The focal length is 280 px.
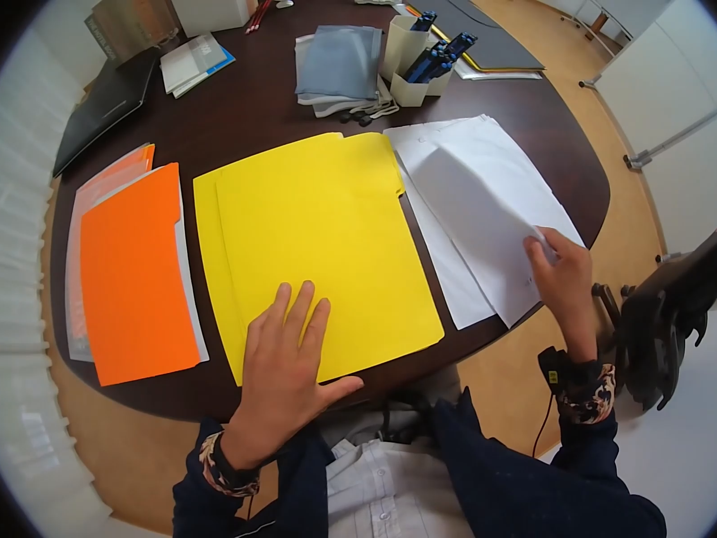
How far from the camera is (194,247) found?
31.8 centimetres

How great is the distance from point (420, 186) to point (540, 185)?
0.207 meters

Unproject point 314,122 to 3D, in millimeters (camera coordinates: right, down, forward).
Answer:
(-66, -213, 361)

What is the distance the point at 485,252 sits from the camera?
338mm

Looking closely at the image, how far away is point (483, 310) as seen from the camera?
0.326 m

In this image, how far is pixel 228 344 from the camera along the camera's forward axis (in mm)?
304

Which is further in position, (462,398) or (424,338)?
(462,398)

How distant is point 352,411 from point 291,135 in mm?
424

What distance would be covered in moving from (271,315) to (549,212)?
1.382 ft

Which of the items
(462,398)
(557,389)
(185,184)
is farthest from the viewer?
(462,398)

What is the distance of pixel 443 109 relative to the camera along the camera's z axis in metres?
0.381

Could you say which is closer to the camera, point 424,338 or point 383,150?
point 424,338

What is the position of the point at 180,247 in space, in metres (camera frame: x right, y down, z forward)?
(-0.236, -0.029, 0.311)

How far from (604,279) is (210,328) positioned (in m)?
1.870

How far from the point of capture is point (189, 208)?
1.067ft

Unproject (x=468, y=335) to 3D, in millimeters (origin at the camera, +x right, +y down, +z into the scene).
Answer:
(138, 83, 321)

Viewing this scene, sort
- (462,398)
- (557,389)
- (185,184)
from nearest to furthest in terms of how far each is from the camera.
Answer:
1. (557,389)
2. (185,184)
3. (462,398)

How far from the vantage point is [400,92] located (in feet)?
1.134

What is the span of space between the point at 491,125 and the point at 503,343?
2.948ft

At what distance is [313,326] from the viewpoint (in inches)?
10.83

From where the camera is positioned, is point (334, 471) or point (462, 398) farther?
point (462, 398)

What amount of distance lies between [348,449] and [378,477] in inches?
2.76

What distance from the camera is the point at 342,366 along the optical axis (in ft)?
0.977
